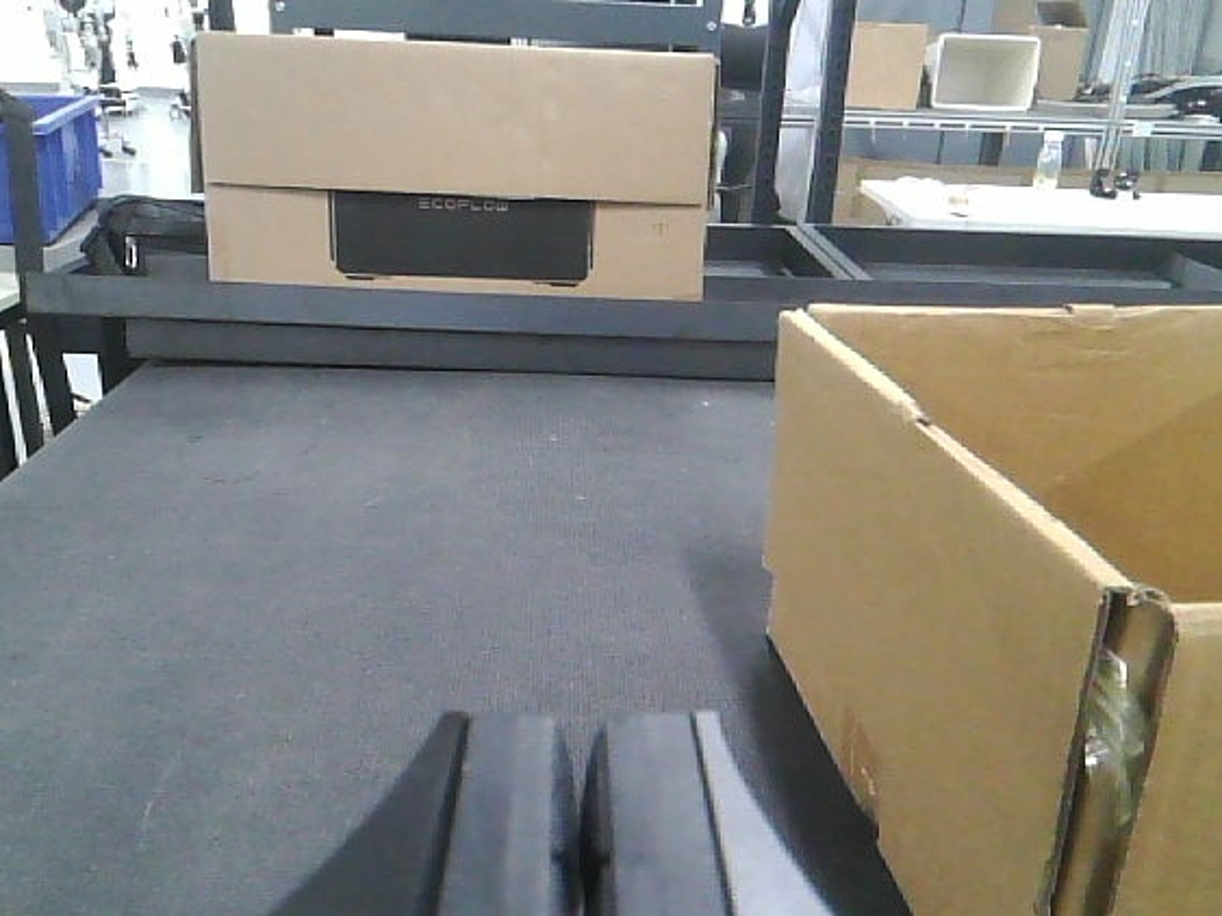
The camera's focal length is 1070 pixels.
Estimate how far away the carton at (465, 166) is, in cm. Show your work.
Real size ≈ 44.8 cm
Opposite edges: (202, 156), (708, 177)
Size in pixels = √((708 - 202)² + (177 - 156)²) = 506 px
Depth = focal length · real size / size in pixels = 1070 · 44.8 / 506 = 94.7 cm
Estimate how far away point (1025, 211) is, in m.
2.012
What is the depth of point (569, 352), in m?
1.018
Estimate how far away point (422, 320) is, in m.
0.990
